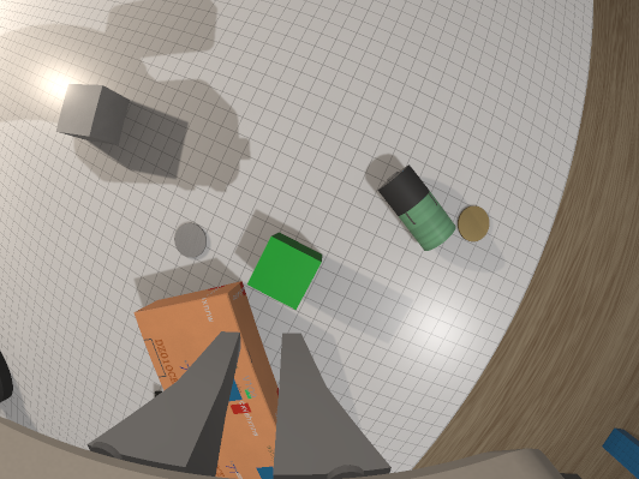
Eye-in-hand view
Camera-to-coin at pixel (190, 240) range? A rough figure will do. 226 mm.
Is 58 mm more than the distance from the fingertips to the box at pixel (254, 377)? No.
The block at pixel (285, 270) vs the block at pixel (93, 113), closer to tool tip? The block at pixel (285, 270).
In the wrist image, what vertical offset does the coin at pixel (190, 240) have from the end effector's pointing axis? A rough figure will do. 3 mm up.
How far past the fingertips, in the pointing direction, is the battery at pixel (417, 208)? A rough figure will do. 89 mm.
